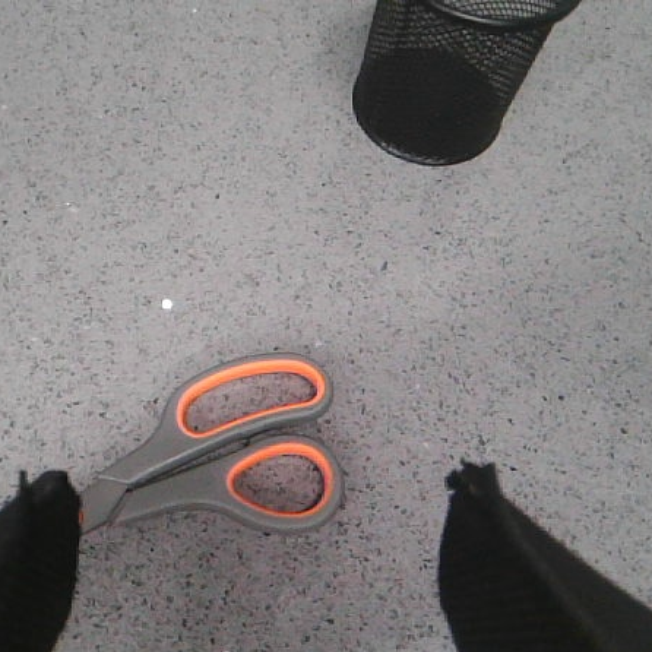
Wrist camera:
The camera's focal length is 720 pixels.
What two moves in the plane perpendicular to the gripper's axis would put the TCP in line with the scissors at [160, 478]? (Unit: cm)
4.1cm to the left / 9.2cm down
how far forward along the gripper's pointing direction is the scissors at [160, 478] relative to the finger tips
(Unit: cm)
15.7cm
